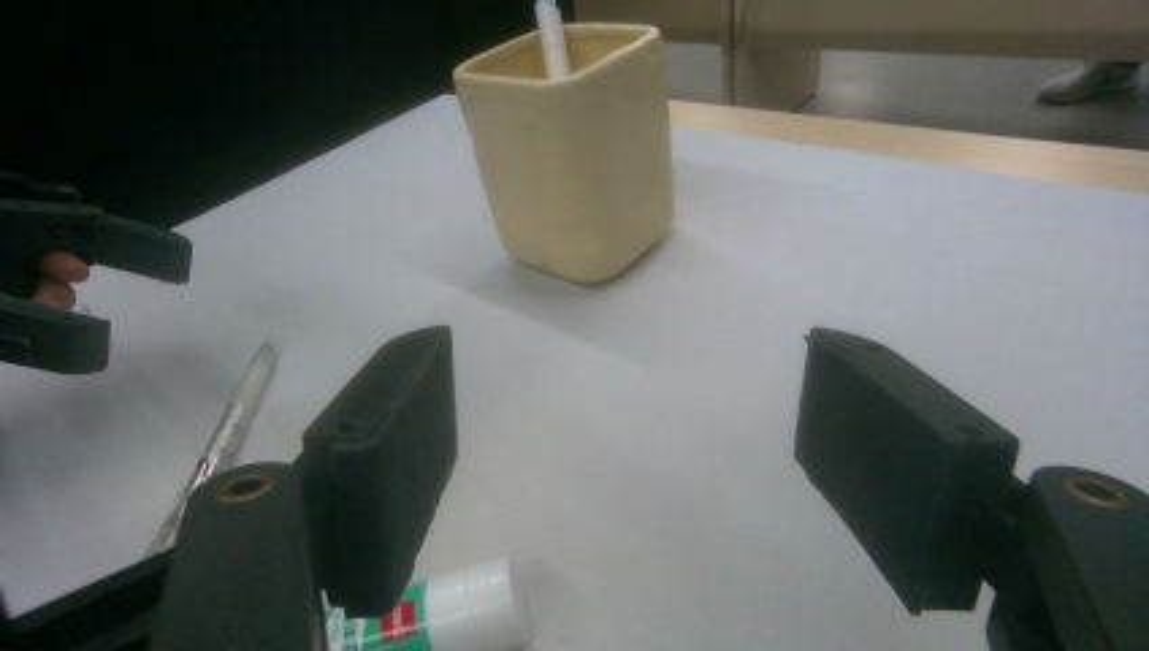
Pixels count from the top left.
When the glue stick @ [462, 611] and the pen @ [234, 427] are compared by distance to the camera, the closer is the glue stick.
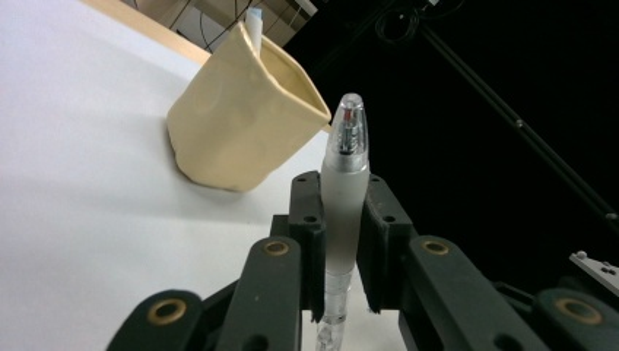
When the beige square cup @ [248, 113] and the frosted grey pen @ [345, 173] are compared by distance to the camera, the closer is the frosted grey pen.
